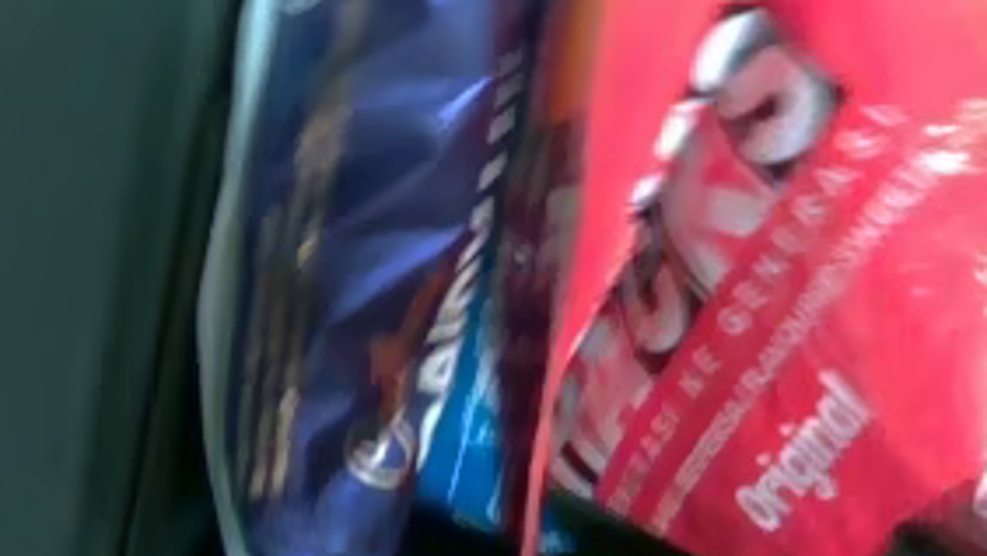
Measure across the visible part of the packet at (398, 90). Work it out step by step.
True size: about 3.4 cm
Edges: (234, 66), (514, 108)
Apparent size = sqrt((514 - 234)^2 + (108 - 66)^2) = 283 px
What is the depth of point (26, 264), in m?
0.14
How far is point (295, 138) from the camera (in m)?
0.13
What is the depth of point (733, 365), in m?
0.14
